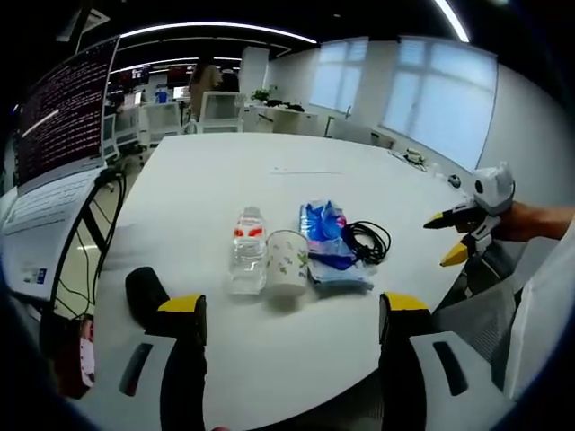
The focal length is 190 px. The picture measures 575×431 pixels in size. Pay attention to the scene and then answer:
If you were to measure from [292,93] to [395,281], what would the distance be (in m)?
5.424

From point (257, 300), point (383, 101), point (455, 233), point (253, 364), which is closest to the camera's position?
point (253, 364)

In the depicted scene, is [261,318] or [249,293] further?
[249,293]

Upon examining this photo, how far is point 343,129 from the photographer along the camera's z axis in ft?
5.756

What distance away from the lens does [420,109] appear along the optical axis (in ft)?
6.251

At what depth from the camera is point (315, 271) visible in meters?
0.288

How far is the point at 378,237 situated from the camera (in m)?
0.397

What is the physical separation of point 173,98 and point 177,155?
9.311 feet

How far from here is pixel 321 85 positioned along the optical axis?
3559 millimetres

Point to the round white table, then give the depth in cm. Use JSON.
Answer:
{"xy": [225, 171], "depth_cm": 55.9}

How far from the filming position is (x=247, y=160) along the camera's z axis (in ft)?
2.169

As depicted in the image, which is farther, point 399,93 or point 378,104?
point 378,104

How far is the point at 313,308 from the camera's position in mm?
247

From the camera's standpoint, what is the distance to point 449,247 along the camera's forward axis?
43.7 cm

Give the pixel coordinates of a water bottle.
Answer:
[247, 250]

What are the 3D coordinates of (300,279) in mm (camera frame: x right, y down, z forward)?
(9, 83, 231)

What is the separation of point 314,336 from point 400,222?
42.9 centimetres

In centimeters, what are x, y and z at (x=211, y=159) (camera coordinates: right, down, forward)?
(-29.6, -19.8, 62.3)

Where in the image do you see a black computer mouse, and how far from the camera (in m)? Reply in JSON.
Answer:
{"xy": [145, 289], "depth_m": 0.187}

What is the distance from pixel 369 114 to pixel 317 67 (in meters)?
2.132

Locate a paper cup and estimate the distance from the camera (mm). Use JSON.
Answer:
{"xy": [287, 263], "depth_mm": 238}
